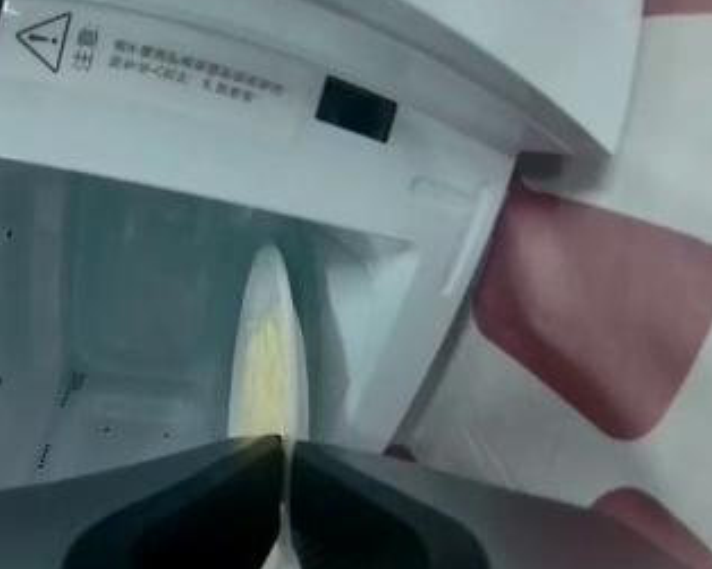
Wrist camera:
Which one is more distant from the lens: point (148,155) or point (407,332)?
point (407,332)
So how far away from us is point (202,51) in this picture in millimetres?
61 millimeters
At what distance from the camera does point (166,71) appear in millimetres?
59 millimeters
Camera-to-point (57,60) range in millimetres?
47 millimeters
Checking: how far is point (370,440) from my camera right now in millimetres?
146 millimeters
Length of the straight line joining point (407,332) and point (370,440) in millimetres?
57 millimeters
